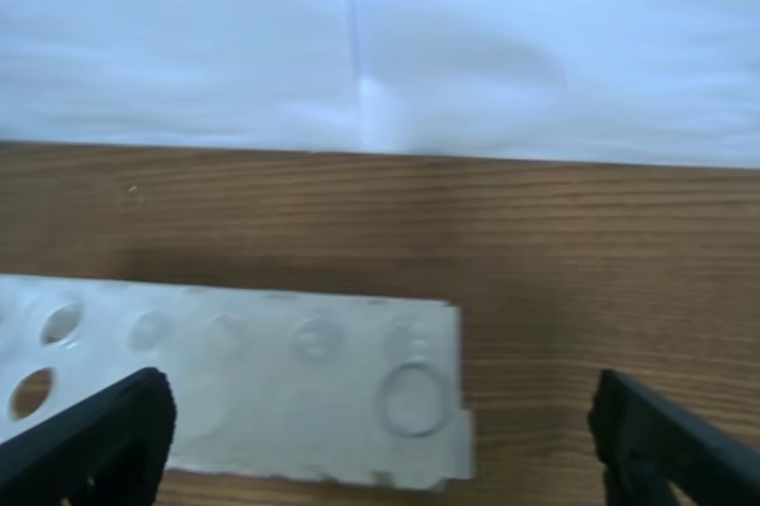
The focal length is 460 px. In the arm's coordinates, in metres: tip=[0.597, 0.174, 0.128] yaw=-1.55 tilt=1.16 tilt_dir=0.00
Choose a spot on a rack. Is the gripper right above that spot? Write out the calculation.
Rack: pixel (200, 379)
Where the gripper would land: (390, 437)
Gap right in the image ≈ -0.062 m
Gap up in the image ≈ 0.015 m
Image right, in the arm's axes = (cos(yaw), sin(yaw)) = (cos(-1.55), sin(-1.55)) = (0.021, -1.000)
Image up, in the arm's axes = (-sin(yaw), cos(yaw)) = (1.000, 0.021)
Move = gap right * image right + gap up * image up = -0.062 * (0.021, -1.000) + 0.015 * (1.000, 0.021) = (0.014, 0.062) m
Target = tip + move = (0.597, 0.174) + (0.014, 0.062) = (0.611, 0.236) m
Distance to move = sqrt(0.014^2 + 0.062^2) = 0.064 m
Lined up (within 0.02 m)? 0.064 >= 0.02, so no
